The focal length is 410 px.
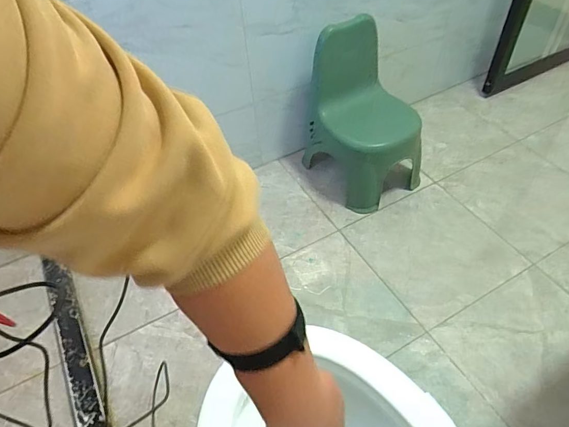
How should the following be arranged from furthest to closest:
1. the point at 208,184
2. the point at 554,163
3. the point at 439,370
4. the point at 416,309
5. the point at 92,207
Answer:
the point at 554,163
the point at 416,309
the point at 439,370
the point at 208,184
the point at 92,207

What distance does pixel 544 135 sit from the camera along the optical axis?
4.994ft

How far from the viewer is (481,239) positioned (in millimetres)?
1201

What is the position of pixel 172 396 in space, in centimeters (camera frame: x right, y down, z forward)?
(-25.9, 42.5, 95.2)

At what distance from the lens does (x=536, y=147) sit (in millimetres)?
1479

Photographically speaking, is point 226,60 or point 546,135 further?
point 546,135

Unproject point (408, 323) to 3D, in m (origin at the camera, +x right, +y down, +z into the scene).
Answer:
(0.313, 0.278, 1.026)

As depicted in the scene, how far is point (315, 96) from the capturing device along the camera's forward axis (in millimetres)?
1266

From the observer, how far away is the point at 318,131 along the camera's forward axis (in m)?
1.293

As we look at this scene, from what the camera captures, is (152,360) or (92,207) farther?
(152,360)

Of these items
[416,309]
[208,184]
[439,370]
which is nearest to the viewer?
[208,184]

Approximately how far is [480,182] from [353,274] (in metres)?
0.577

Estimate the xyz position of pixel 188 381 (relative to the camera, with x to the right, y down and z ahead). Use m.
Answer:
(-0.226, 0.397, 0.973)

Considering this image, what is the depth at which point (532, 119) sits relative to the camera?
1572mm

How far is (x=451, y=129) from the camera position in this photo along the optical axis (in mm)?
1515

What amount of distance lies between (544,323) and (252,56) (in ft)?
3.483

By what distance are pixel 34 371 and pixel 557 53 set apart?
2.254m

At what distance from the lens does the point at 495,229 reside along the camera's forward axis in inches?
48.41

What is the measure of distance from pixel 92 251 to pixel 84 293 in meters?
1.027

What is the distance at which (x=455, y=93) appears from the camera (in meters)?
1.681

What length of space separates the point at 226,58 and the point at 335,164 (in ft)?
1.477

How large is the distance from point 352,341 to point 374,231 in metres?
0.654

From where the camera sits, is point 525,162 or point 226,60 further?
point 525,162
